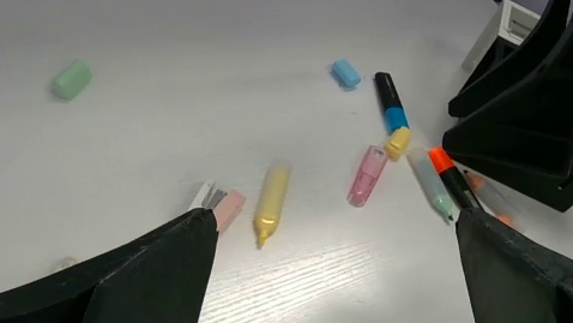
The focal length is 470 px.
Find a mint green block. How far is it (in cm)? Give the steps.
Location: (71, 81)
Endpoints: (57, 95), (86, 66)
Span in pixels = √((86 - 57)² + (95 - 66)²) = 41 px
Real span ≈ 4.4 cm
Distance from the camera = focal length × real span / span in pixels = 470 × 4.4 / 41 = 50.4 cm
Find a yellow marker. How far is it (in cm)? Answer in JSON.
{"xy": [276, 179], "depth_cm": 49.2}
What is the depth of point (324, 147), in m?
0.556
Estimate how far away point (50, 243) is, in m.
0.388
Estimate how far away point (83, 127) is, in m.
0.464
